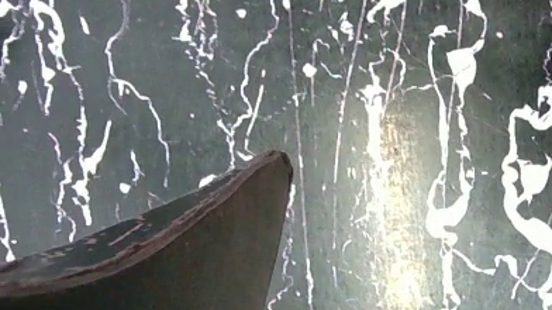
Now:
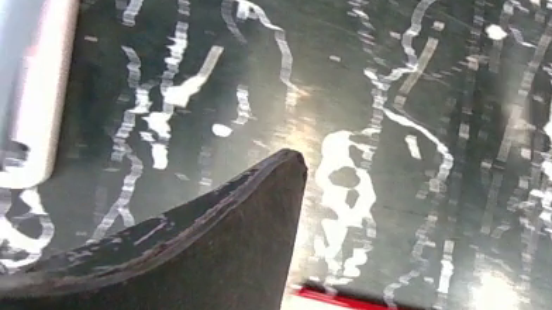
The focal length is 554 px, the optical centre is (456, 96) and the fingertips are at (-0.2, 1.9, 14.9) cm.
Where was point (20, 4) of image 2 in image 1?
out of view
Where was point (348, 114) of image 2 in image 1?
[212, 161]
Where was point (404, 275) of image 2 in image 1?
[279, 291]
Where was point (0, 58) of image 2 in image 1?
out of view
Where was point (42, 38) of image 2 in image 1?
out of view
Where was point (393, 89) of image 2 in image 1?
[240, 134]
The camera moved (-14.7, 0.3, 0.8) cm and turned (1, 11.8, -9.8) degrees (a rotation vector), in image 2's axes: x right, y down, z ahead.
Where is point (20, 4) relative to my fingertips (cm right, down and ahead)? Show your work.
Same point in image 1: out of view, so can't triangulate
Estimated depth ≈ 24.3 cm
Right of the camera ≈ -19.4 cm
Down from the camera ≈ -4.1 cm
From the fingertips = (right, down, depth) - fingertips = (-19.4, -4.1, 24.3) - (-0.2, 1.9, 14.9) = (-19.2, -6.0, 9.4) cm
Between the fingers? no
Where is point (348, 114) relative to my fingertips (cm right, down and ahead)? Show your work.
Same point in image 1: (212, 161)
Lens distortion: small
With the camera's turn undone = (212, 161) rotated by (-1, -11.8, 9.8) degrees = (50, 121)
Parallax in x = 50 - 348 = -298 px
Pixels from centre = 50 - 456 = -406 px
Depth = (focal length * move right - pixels from centre * move ahead) / parallax = (554 * (-14.7) - (-406) * 0.8) / (-298) = (-8143.8 - (-324.8)) / (-298) = -7819 / (-298) = 26.2 cm
Right of the camera = (x - centre x) * depth / focal length = (348 - 456) * 26.2 / 554 = -5.1 cm
Down from the camera = (y - centre y) * depth / focal length = (114 - 96) * 26.2 / 554 = 0.9 cm
From the fingertips = (right, down, depth) - fingertips = (-5.1, 0.9, 26.2) - (-0.2, 1.9, 14.9) = (-4.9, -1.0, 11.3) cm
Between the fingers? no
